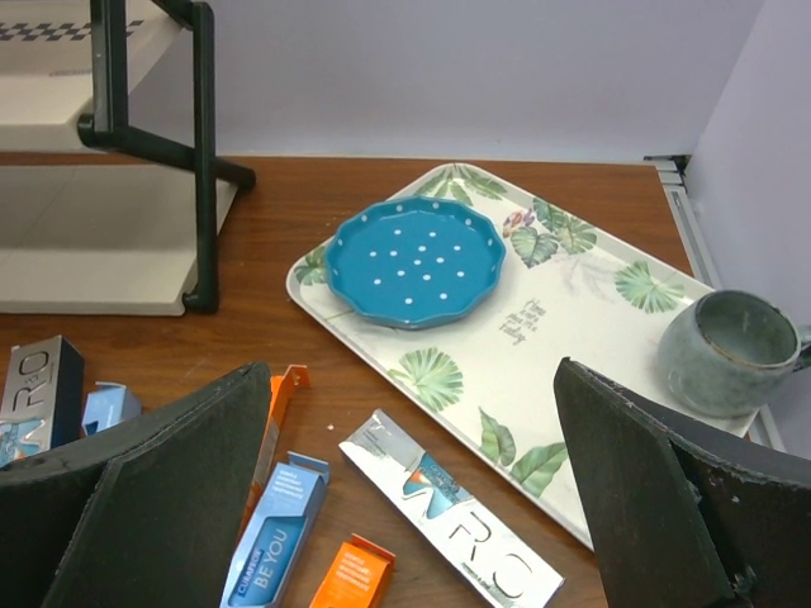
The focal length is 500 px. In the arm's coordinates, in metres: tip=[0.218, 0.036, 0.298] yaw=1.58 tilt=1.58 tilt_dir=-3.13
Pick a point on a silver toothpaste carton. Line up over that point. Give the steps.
Silver toothpaste carton: at (497, 563)
Where the gripper would land: (431, 584)
Error right in the image ≈ 0.046 m
Error up in the image ≈ 0.005 m
Image right, in the arm's axes = (cos(yaw), sin(yaw)) = (cos(1.58), sin(1.58)) = (-0.009, 1.000)
Image up, in the arm's axes = (-sin(yaw), cos(yaw)) = (-1.000, -0.009)
Move = error right * image right + error up * image up = 0.046 * (-0.009, 1.000) + 0.005 * (-1.000, -0.009) = (-0.005, 0.046) m
Goal = tip + move = (0.218, 0.036) + (-0.005, 0.046) = (0.213, 0.082) m
Distance to move = sqrt((-0.005)^2 + 0.046^2) = 0.046 m
Lined up to begin with (within 0.02 m)? 0.046 >= 0.02, so no
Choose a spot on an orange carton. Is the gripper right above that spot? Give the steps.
Orange carton: at (359, 576)
Where the gripper would land: (431, 584)
Error right in the image ≈ -0.050 m
Error up in the image ≈ -0.002 m
Image right, in the arm's axes = (cos(yaw), sin(yaw)) = (cos(1.58), sin(1.58)) = (-0.009, 1.000)
Image up, in the arm's axes = (-sin(yaw), cos(yaw)) = (-1.000, -0.009)
Move = error right * image right + error up * image up = -0.050 * (-0.009, 1.000) + (-0.002) * (-1.000, -0.009) = (0.002, -0.050) m
Goal = tip + move = (0.218, 0.036) + (0.002, -0.050) = (0.220, -0.014) m
Distance to move = sqrt(0.002^2 + (-0.050)^2) = 0.050 m
Lined up (within 0.02 m)? 0.050 >= 0.02, so no
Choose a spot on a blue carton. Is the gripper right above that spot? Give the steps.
Blue carton: at (110, 404)
Where the gripper would land: (431, 584)
Error right in the image ≈ -0.278 m
Error up in the image ≈ 0.133 m
Image right, in the arm's axes = (cos(yaw), sin(yaw)) = (cos(1.58), sin(1.58)) = (-0.009, 1.000)
Image up, in the arm's axes = (-sin(yaw), cos(yaw)) = (-1.000, -0.009)
Move = error right * image right + error up * image up = -0.278 * (-0.009, 1.000) + 0.133 * (-1.000, -0.009) = (-0.130, -0.279) m
Goal = tip + move = (0.218, 0.036) + (-0.130, -0.279) = (0.088, -0.243) m
Distance to move = sqrt((-0.130)^2 + (-0.279)^2) = 0.308 m
Lined up (within 0.02 m)? 0.308 >= 0.02, so no
